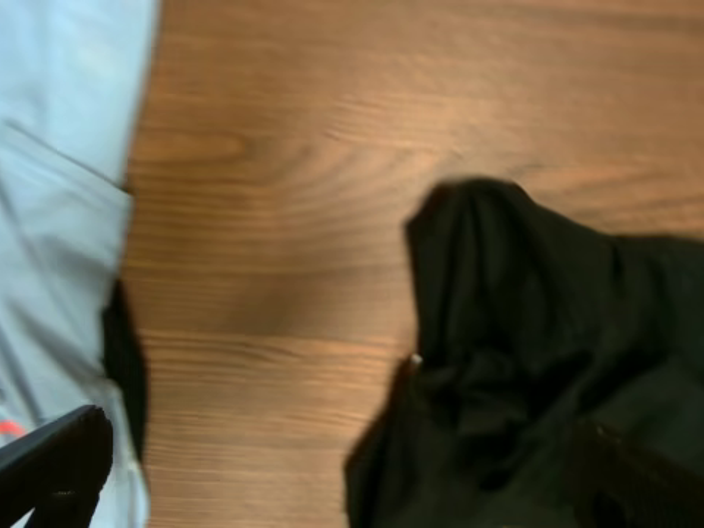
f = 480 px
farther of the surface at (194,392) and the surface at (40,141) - the surface at (194,392)
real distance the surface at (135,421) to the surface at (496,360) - 0.23 m
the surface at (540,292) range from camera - 0.29 m
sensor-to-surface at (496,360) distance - 0.30 m
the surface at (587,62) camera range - 0.29 m
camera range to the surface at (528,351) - 0.29 m
